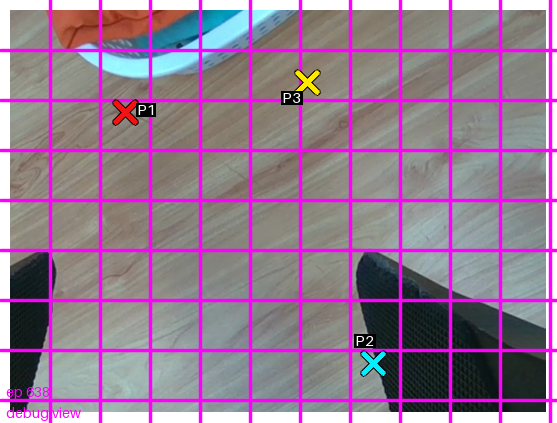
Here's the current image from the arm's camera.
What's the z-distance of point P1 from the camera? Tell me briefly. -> 0.397 m, roughly.
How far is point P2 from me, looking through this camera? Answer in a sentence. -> I'd estimate 0.359 m.
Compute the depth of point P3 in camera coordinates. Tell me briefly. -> About 0.373 m from the camera.
